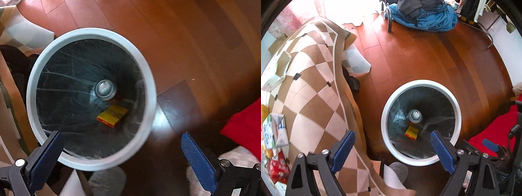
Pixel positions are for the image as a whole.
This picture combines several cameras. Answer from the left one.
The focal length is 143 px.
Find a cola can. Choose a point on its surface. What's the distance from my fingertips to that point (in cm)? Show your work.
Where the fingertips would meet: pixel (123, 130), depth ≈ 12.9 cm
Cola can: pixel (105, 89), depth ≈ 35.8 cm
Forward = object depth - fingertip depth = 35.8 - 12.9 = 22.9 cm
Right of the fingertips ≈ -4.2 cm
Down from the fingertips ≈ -4.0 cm
Distance = sqrt(forward^2 + right^2 + down^2) = sqrt(22.9^2 + (-4.2)^2 + (-4.0)^2) = 23.6 cm
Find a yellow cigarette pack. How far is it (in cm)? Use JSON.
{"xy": [113, 116], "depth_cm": 41.9}
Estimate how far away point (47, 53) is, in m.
0.244
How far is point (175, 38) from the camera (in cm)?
47.2
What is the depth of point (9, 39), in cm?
35.4
